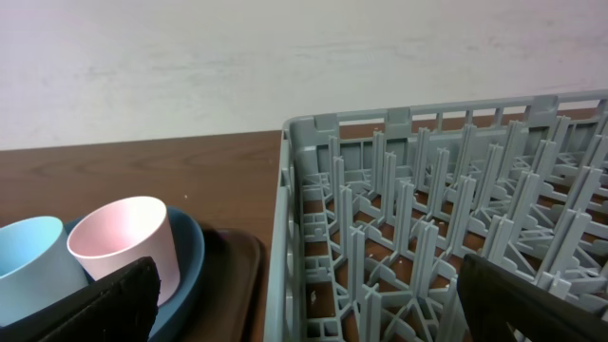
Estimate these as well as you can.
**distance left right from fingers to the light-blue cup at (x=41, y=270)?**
Approximately 19.6 cm left.

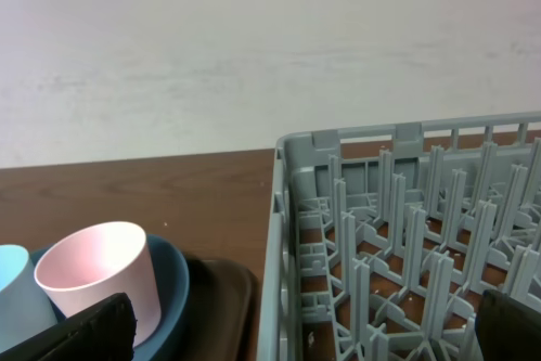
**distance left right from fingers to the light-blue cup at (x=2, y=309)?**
Approximately 19.6 cm left.

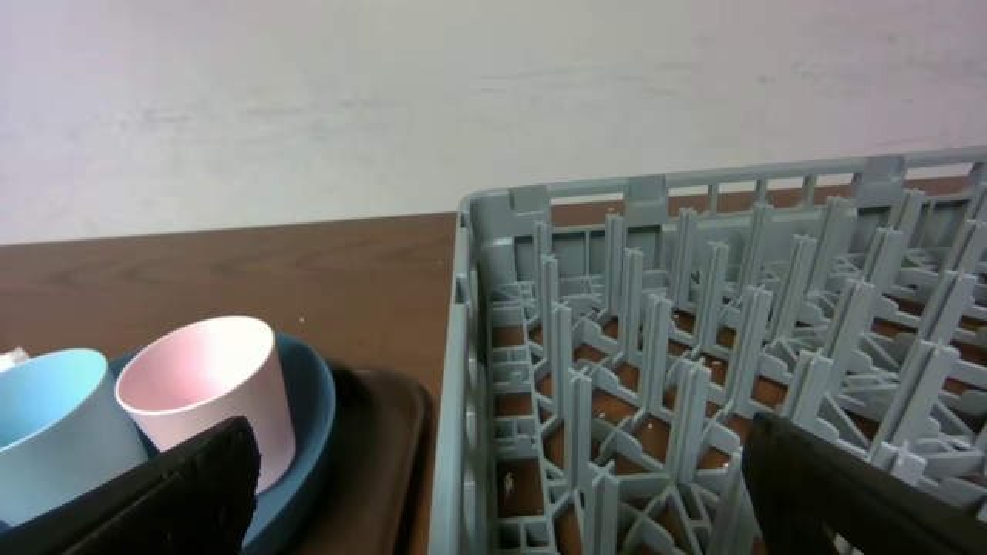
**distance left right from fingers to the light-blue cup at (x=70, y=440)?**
Approximately 19.6 cm left.

